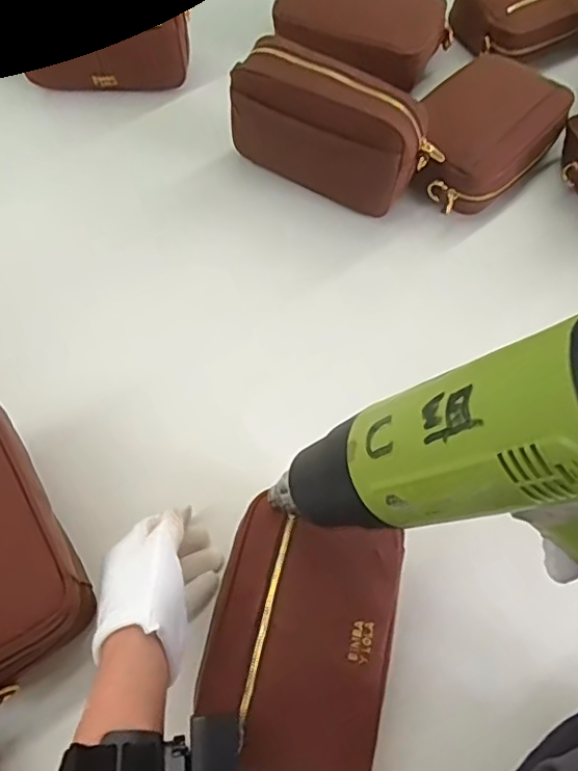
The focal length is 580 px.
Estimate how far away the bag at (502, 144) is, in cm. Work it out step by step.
Endpoints: (536, 70), (418, 188)
True span ≈ 17.8 cm
Span in pixels = sqrt((536 - 418)^2 + (188 - 70)^2) = 167 px
Depth = focal length * true span / span in pixels = 580 * 17.8 / 167 = 61.8 cm
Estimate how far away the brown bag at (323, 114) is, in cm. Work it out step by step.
Endpoints: (236, 64), (442, 162)
True span ≈ 22.9 cm
Span in pixels = sqrt((442 - 236)^2 + (162 - 64)^2) = 228 px
Depth = focal length * true span / span in pixels = 580 * 22.9 / 228 = 58.3 cm
